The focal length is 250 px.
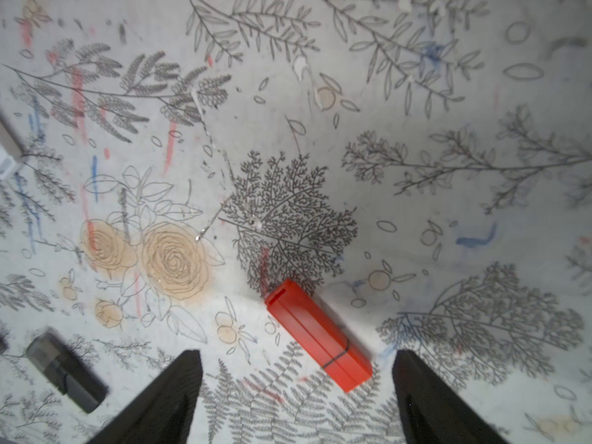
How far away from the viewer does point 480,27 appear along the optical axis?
80mm

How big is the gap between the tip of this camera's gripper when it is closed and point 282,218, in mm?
54

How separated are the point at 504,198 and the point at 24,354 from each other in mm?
286

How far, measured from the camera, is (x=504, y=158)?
88mm

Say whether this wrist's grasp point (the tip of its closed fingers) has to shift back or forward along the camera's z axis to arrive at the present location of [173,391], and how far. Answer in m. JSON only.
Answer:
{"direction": "back", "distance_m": 0.019}

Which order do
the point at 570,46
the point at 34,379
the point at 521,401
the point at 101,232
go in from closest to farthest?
the point at 570,46
the point at 521,401
the point at 101,232
the point at 34,379

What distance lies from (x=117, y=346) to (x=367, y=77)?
186 millimetres

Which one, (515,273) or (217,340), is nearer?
(515,273)

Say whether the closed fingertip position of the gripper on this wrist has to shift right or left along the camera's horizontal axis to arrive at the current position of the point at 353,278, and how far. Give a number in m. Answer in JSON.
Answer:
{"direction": "right", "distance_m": 0.024}

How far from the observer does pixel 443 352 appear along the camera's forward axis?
0.110 meters

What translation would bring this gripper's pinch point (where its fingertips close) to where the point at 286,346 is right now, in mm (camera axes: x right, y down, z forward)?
(-6, 8, 30)

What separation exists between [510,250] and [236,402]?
0.151 metres

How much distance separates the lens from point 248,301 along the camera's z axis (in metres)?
0.123

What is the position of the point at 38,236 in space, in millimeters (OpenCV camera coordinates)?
(-144, 8, 139)

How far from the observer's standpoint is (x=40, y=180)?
0.129m

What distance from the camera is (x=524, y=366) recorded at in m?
0.105

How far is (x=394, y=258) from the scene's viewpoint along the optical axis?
104 millimetres

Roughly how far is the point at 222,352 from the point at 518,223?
0.144m

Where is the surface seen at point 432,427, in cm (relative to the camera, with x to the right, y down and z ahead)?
(3.9, 5.5, 7.1)

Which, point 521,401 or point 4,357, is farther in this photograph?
point 4,357

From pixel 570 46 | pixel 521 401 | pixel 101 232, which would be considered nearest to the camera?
pixel 570 46

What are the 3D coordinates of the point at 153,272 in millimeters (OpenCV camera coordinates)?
(-74, 24, 130)

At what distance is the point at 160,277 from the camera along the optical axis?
0.130 metres

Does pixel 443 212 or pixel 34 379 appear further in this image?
pixel 34 379

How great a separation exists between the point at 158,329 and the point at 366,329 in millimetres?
112

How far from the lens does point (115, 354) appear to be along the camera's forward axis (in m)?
0.151

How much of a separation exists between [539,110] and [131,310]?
0.200 metres
